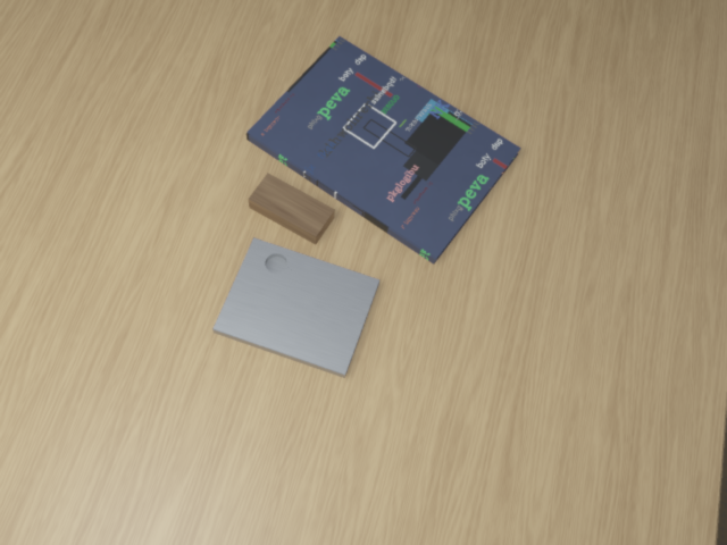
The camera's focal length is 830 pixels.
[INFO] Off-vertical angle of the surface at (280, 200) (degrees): 90
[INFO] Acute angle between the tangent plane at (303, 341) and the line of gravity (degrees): 90
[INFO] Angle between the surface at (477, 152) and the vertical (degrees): 90
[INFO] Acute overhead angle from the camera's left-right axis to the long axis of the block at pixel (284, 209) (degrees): 30
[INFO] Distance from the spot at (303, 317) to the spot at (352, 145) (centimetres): 17
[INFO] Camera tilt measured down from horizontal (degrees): 65
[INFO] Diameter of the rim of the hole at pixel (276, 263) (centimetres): 2
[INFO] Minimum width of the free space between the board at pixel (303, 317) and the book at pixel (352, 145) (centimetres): 4
